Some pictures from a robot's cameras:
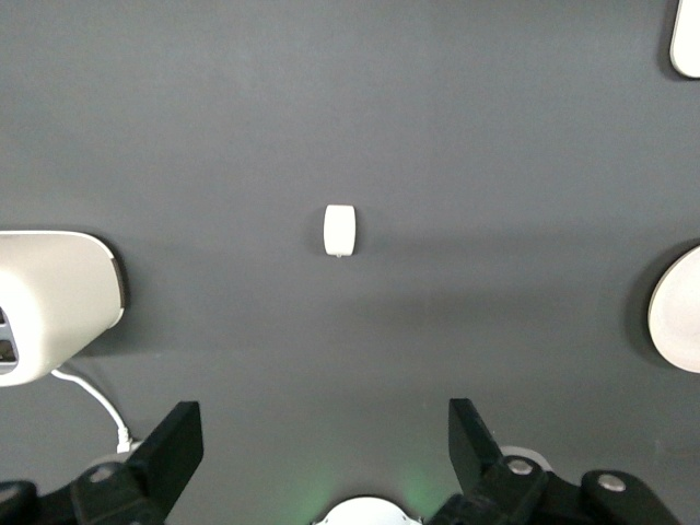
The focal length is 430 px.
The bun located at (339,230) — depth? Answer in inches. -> 20.2in
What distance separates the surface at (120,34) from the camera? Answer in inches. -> 18.6in
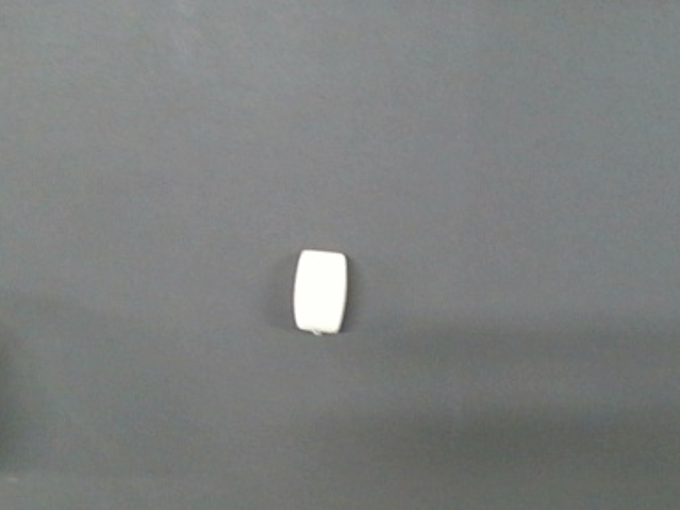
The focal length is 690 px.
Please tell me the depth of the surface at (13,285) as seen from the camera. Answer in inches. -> 21.6in
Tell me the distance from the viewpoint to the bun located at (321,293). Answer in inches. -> 20.3in
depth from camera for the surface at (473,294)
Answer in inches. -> 21.4in
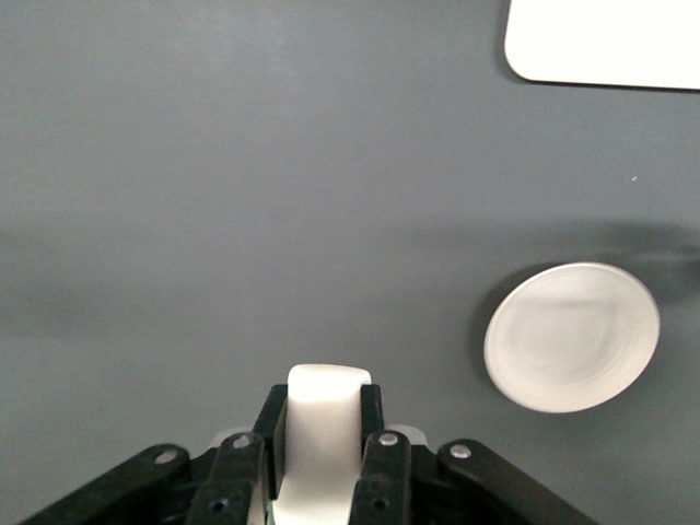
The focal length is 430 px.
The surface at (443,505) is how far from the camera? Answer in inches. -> 4.2in
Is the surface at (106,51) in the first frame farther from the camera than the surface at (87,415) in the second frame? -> No
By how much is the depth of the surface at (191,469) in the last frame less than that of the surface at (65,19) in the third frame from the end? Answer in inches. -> 14.0in
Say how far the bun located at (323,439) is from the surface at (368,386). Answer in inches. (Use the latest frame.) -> 1.0in
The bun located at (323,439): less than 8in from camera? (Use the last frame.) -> Yes
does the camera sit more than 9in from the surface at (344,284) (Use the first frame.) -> Yes
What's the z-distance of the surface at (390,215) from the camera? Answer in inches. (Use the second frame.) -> 21.1in
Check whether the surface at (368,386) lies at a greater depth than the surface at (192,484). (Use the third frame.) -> Yes
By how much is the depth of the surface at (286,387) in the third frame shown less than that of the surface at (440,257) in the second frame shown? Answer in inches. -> 15.0in
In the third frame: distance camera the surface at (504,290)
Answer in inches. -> 19.7in
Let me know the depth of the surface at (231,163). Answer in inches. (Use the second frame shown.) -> 20.9in
